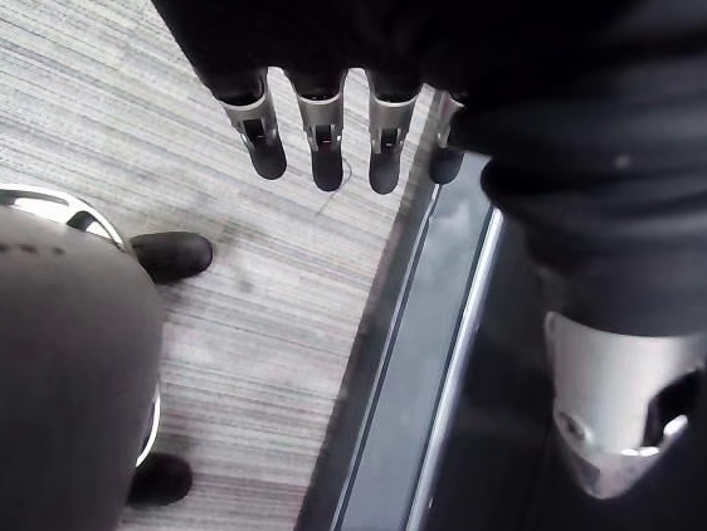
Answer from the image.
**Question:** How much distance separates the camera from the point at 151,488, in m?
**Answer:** 0.519 metres

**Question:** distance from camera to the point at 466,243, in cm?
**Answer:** 52.1 centimetres

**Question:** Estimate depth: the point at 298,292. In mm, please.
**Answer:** 574 millimetres

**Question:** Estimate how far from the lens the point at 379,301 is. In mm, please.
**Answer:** 596 millimetres

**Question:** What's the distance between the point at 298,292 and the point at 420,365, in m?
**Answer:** 0.208 metres

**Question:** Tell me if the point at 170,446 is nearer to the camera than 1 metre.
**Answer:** Yes

